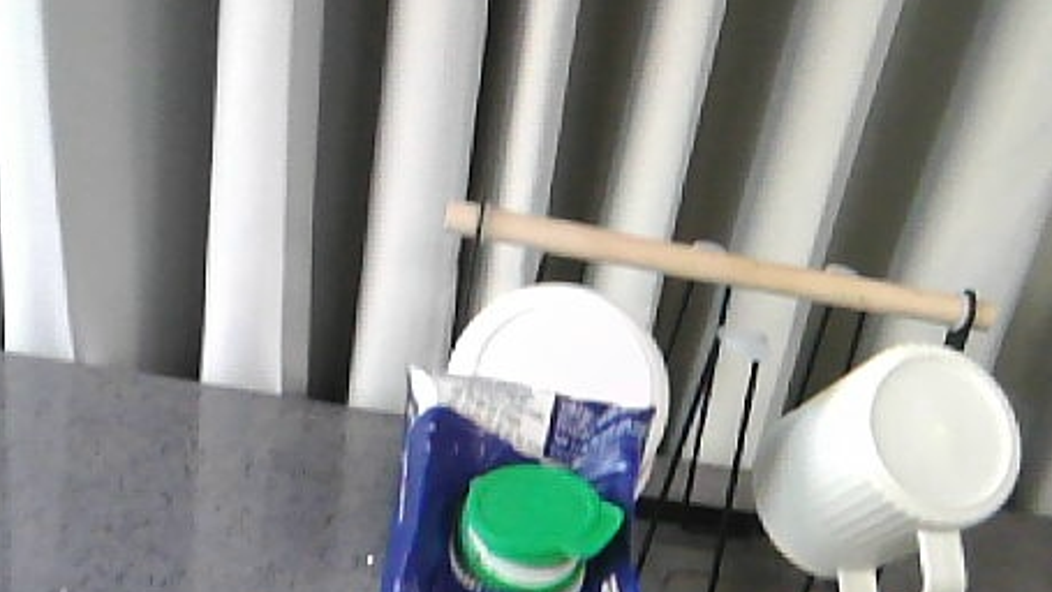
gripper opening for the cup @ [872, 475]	11 cm.
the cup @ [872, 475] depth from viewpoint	43 cm.
